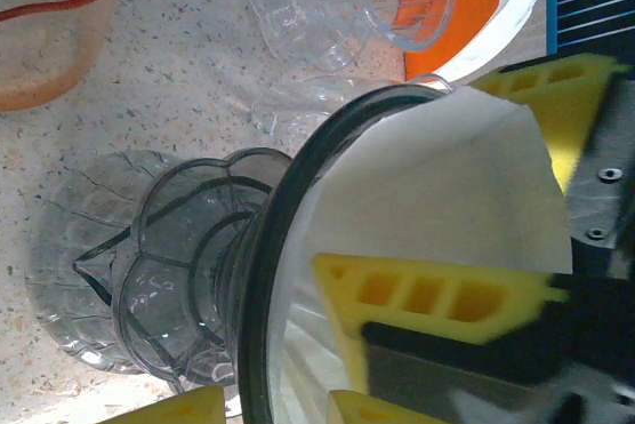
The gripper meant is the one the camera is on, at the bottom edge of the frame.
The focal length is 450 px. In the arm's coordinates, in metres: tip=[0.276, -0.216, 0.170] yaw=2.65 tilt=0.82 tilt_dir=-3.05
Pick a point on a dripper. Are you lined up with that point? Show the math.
Dripper: pixel (190, 272)
Going straight down, the gripper lands at: (144, 348)
Gap right in the image ~ 0.014 m
Gap up in the image ~ 0.023 m
Image right, in the arm's axes = (cos(yaw), sin(yaw)) = (cos(2.65), sin(2.65)) = (-0.882, 0.472)
Image up, in the arm's axes = (-sin(yaw), cos(yaw)) = (-0.472, -0.882)
Move = gap right * image right + gap up * image up = 0.014 * (-0.882, 0.472) + 0.023 * (-0.472, -0.882) = (-0.023, -0.014) m
Goal = tip + move = (0.276, -0.216) + (-0.023, -0.014) = (0.253, -0.230) m
Distance to move = sqrt((-0.023)**2 + (-0.014)**2) = 0.027 m
Lined up (within 0.02 m)? 0.027 >= 0.02, so no
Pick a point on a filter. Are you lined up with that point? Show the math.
Filter: pixel (441, 192)
Going straight down, the gripper lands at: (144, 348)
Gap right in the image ~ 0.057 m
Gap up in the image ~ 0.048 m
Image right, in the arm's axes = (cos(yaw), sin(yaw)) = (cos(2.65), sin(2.65)) = (-0.882, 0.472)
Image up, in the arm's axes = (-sin(yaw), cos(yaw)) = (-0.472, -0.882)
Move = gap right * image right + gap up * image up = 0.057 * (-0.882, 0.472) + 0.048 * (-0.472, -0.882) = (-0.073, -0.015) m
Goal = tip + move = (0.276, -0.216) + (-0.073, -0.015) = (0.203, -0.231) m
Distance to move = sqrt((-0.073)**2 + (-0.015)**2) = 0.075 m
Lined up (within 0.02 m)? 0.075 >= 0.02, so no
